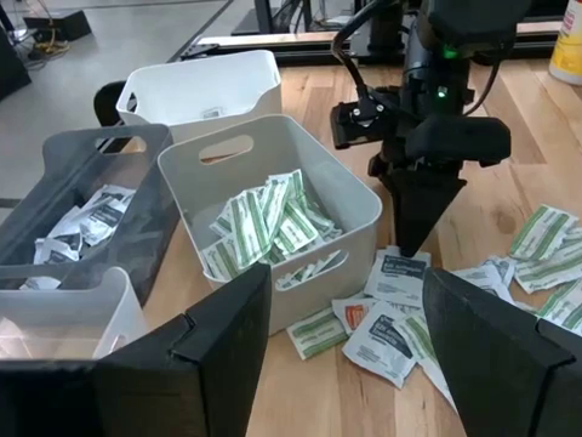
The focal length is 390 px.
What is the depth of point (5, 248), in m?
0.356
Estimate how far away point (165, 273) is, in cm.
37.1
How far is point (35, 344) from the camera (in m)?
0.323
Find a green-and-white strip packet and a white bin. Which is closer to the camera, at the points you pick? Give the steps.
Green-and-white strip packet: pixel (537, 242), depth ≈ 35.1 cm
White bin: pixel (203, 182), depth ≈ 40.9 cm
Compare the depths: 35.1 < 40.9
Answer: green-and-white strip packet
